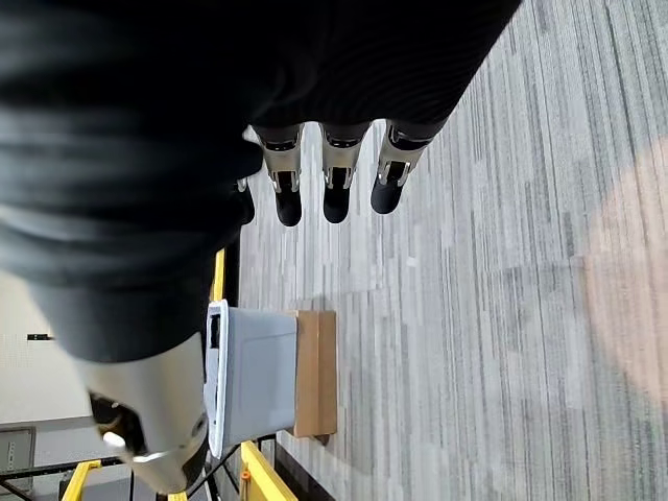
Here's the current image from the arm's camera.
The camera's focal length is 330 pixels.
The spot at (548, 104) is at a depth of 55.2 centimeters.
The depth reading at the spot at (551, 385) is 53.6 centimeters.
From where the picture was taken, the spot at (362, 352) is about 94.3 centimeters away.
